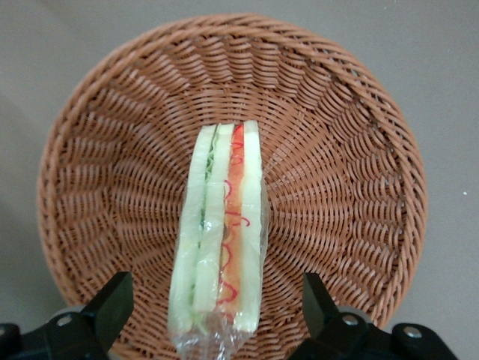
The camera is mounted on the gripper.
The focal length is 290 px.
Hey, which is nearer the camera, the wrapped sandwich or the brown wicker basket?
wrapped sandwich

